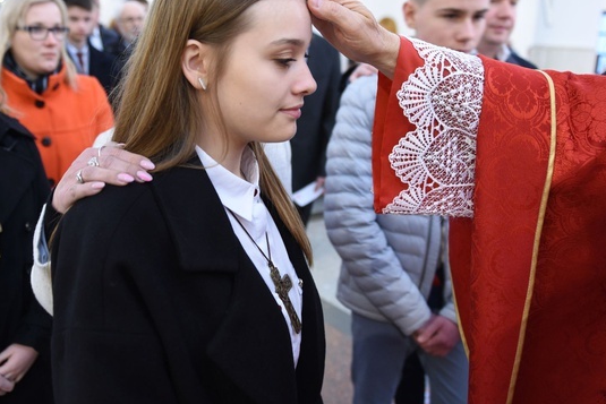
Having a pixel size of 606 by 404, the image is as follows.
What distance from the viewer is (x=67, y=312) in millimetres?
1162

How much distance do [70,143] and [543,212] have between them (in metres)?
2.44

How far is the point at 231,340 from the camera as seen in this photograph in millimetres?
1205

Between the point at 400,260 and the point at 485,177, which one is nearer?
the point at 485,177

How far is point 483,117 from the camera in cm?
142

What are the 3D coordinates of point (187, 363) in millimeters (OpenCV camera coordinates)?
(-217, 304, 1190)

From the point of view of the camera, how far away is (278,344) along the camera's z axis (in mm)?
1293

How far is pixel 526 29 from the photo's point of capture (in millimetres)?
13364

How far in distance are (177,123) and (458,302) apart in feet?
2.76

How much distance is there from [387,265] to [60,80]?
204cm

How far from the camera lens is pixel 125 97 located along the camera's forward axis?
4.45 feet

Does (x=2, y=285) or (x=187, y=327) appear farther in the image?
(x=2, y=285)

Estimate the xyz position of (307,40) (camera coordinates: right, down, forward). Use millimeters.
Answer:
(9, -343, 1336)

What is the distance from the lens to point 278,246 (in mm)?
1526

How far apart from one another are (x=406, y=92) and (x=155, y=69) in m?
0.55

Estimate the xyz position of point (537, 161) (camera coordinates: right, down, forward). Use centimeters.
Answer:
(49, -9, 136)

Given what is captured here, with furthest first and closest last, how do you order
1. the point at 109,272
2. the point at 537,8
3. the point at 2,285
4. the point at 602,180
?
1. the point at 537,8
2. the point at 2,285
3. the point at 602,180
4. the point at 109,272

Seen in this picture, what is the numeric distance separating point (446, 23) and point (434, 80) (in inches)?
45.4

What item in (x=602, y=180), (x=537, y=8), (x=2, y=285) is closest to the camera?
(x=602, y=180)

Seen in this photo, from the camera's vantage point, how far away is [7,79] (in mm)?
3074

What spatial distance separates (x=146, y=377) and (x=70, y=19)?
174 inches

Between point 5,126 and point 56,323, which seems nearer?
point 56,323

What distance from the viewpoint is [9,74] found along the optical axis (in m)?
3.05
